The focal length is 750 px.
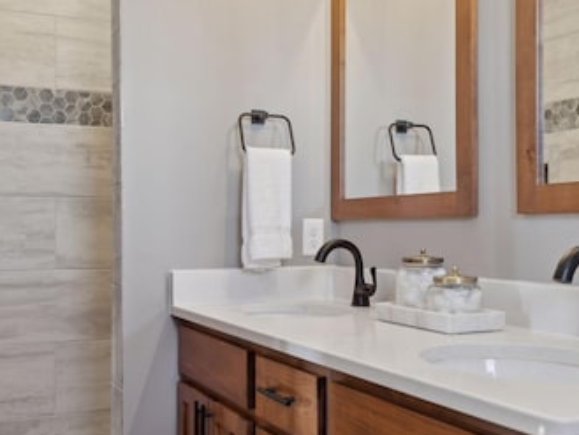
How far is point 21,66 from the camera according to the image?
2975mm

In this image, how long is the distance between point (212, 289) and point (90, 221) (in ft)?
3.34

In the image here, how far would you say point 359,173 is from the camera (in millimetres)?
2324

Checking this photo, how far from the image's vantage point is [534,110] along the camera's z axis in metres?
1.69

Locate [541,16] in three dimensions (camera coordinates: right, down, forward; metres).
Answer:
(0.56, -0.44, 1.68)

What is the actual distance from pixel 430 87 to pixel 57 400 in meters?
1.96

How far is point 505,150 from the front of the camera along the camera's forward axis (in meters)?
1.79

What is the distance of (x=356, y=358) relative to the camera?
132 cm

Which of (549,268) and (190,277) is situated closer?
(549,268)

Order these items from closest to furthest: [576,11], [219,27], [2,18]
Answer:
[576,11] → [219,27] → [2,18]

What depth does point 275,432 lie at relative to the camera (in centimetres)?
163

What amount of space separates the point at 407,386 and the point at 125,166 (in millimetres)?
1261

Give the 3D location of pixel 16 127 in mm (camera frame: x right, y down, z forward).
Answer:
(-1073, -352, 2955)

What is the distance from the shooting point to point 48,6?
9.93ft

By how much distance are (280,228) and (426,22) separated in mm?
718

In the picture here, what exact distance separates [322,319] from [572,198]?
2.17ft

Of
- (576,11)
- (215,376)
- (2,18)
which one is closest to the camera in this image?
(576,11)

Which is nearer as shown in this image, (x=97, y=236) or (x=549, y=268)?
(x=549, y=268)

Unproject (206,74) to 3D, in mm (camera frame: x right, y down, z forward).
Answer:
(-251, -430, 2282)

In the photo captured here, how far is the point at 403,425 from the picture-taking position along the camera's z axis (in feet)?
3.90

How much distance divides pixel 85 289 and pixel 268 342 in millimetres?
1642

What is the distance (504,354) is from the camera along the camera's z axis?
4.85 ft
